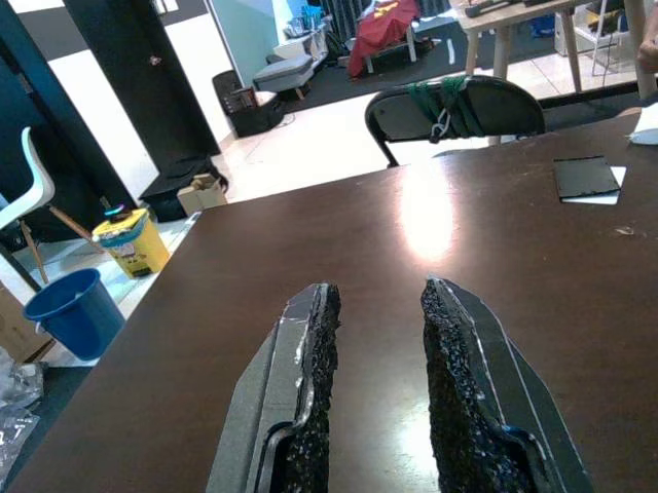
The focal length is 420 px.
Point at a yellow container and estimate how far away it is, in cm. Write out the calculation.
Pixel: (134, 241)
Endpoints: (119, 222), (146, 273)
Apparent size = √((146 - 119)² + (273 - 222)²) = 58 px
True size ≈ 22.3 cm
Distance from the camera = focal length · true size / apparent size = 420 · 22.3 / 58 = 161.5 cm
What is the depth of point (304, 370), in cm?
7.6
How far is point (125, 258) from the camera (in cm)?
160.4
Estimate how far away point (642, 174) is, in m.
0.45
